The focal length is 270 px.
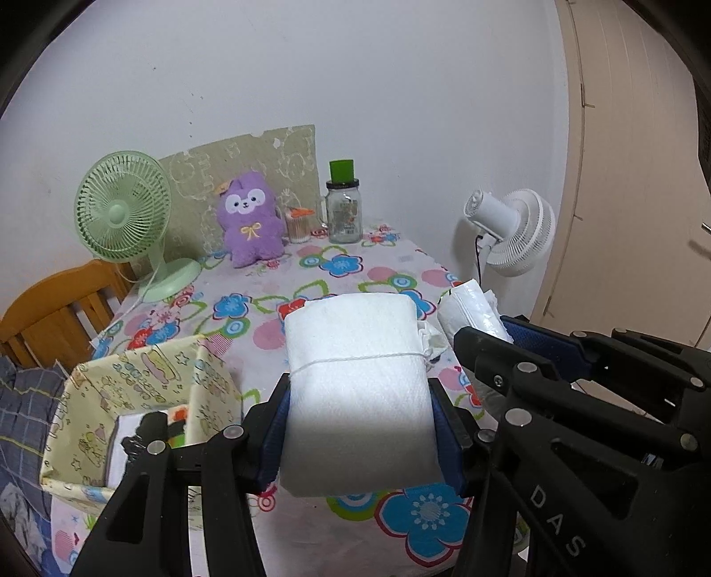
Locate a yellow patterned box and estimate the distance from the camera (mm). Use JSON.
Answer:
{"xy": [133, 400], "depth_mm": 221}

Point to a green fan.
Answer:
(125, 209)

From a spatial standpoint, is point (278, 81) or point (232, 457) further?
point (278, 81)

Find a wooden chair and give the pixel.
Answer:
(53,311)

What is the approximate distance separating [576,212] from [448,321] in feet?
3.992

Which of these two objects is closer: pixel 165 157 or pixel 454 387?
pixel 454 387

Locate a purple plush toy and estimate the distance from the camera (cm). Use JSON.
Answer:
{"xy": [251, 222], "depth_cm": 52.6}

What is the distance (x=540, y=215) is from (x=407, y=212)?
1.302 feet

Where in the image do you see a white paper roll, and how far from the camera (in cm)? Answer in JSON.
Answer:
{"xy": [356, 377], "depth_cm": 10.1}

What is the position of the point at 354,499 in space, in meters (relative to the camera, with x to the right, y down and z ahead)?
(-0.003, 0.159, 0.191)

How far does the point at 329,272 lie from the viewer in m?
0.500

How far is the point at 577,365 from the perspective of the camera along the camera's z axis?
84mm

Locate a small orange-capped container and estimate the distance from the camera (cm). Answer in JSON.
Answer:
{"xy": [299, 227], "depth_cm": 61.0}

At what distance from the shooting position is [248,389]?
29.1 cm

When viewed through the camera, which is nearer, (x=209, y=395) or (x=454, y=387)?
(x=209, y=395)

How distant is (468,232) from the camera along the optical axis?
89.1 cm

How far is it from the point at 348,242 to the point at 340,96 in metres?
0.388

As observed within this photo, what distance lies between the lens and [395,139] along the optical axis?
0.636 metres

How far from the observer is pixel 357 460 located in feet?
0.283

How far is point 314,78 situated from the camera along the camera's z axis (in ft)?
1.571

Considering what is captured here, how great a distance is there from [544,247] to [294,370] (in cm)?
76.2

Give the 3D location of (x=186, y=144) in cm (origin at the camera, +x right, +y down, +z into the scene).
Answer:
(-40.8, -39.6, 46.4)

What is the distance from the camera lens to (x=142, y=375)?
21.3 centimetres
